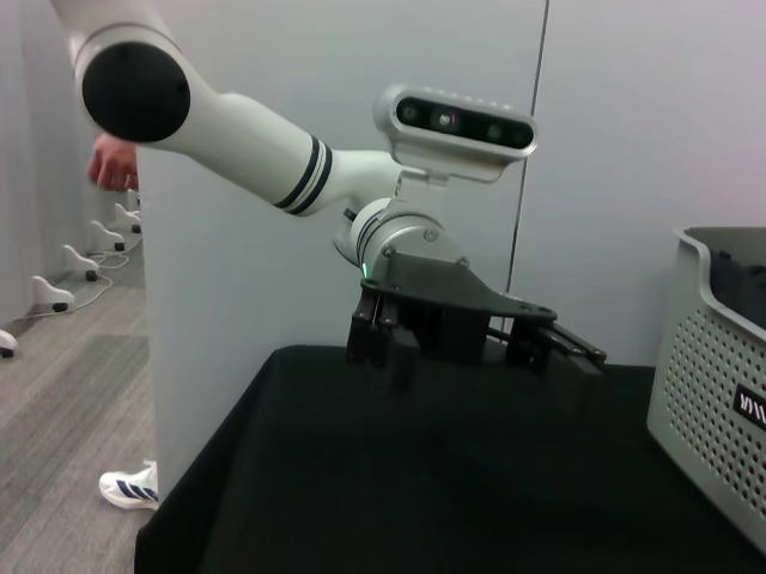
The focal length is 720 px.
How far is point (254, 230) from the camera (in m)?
0.792
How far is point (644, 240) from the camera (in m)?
0.793
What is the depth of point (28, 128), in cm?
306.2
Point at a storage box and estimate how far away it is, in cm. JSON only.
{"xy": [712, 360], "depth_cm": 57.1}
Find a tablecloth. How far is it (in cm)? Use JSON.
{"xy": [395, 490], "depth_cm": 58.2}
